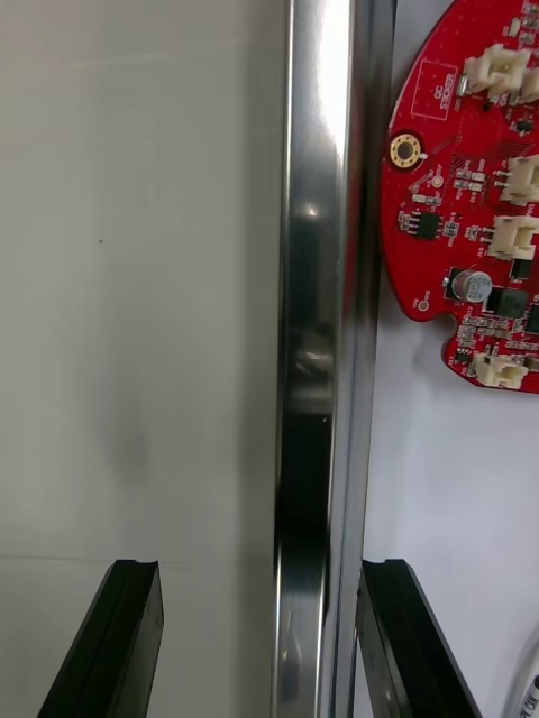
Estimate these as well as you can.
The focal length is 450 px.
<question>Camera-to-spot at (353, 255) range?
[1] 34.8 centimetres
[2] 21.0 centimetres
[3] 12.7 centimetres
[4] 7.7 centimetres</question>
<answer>4</answer>
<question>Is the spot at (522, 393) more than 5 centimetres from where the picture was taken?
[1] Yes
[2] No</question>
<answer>1</answer>
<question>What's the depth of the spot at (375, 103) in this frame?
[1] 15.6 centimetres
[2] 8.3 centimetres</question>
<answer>2</answer>
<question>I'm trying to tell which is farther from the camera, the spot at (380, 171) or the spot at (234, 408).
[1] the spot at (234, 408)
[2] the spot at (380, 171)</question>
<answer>1</answer>
